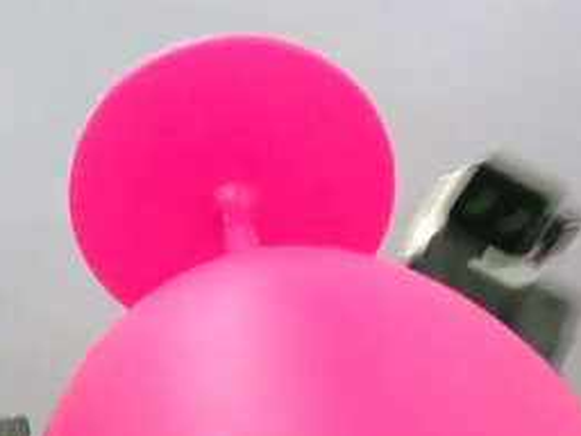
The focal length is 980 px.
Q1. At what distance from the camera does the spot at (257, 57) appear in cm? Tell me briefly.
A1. 20.3 cm or so.

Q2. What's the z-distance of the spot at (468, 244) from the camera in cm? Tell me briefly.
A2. 44.6 cm or so.

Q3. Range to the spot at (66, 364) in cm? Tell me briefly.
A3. 87.1 cm or so.

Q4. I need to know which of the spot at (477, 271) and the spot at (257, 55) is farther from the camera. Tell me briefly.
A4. The spot at (477, 271) is further.

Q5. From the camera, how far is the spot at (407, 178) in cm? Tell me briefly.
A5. 89.7 cm or so.

